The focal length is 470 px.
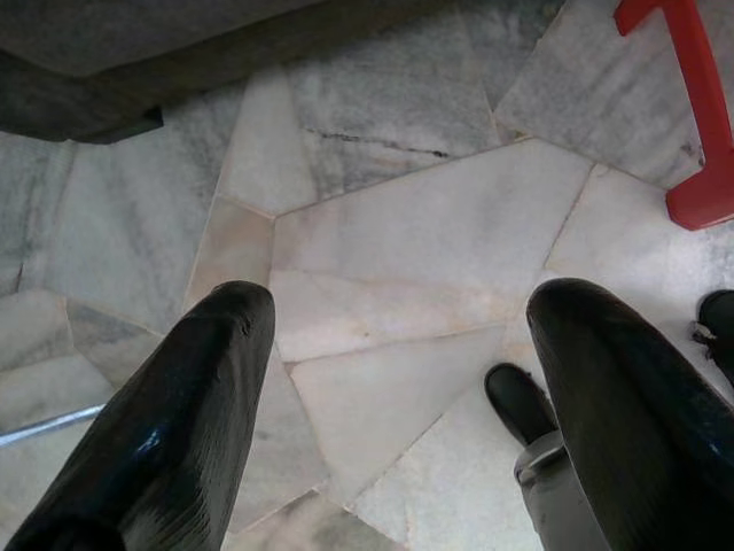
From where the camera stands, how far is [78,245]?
2.678 feet

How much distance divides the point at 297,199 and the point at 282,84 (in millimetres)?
185

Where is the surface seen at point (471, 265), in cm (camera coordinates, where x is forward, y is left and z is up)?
(67.6, -14.3, 0.7)

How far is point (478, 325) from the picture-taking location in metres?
0.67

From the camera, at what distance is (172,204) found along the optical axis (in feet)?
2.55

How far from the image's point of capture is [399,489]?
0.69m

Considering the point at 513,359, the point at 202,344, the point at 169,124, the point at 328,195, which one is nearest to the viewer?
the point at 202,344

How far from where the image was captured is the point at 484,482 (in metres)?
0.66

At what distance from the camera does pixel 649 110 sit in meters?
0.64

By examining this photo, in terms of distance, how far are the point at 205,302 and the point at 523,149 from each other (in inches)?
25.86

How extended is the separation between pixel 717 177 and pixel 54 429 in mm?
904

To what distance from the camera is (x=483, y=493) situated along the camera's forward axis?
66.2 cm

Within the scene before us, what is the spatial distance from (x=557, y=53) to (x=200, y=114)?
56.2cm

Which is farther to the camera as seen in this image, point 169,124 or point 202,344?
point 169,124

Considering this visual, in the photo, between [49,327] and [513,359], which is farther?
[49,327]

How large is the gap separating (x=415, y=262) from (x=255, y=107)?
0.36m

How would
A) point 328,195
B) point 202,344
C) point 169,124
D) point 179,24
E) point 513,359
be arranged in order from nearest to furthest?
point 202,344, point 179,24, point 513,359, point 328,195, point 169,124

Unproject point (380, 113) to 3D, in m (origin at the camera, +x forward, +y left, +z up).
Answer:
(0.706, -0.010, 0.239)

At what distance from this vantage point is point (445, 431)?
0.68 m

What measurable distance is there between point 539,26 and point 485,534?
0.73 meters

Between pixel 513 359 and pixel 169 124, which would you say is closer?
pixel 513 359

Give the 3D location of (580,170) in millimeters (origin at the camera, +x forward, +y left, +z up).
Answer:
(652, -292, 140)

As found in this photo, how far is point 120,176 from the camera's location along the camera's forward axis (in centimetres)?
80.0
